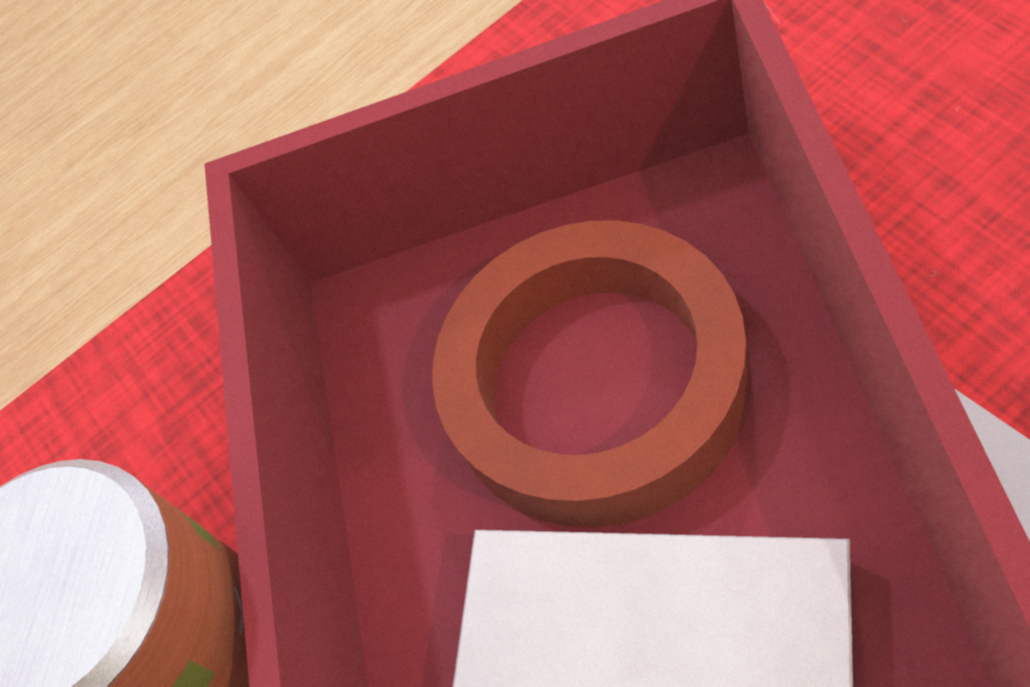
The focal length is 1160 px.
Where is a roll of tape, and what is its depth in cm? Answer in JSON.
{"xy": [556, 281], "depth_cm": 41.8}
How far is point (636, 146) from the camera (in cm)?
43.9
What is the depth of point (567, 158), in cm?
43.7
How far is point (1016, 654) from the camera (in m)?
0.29
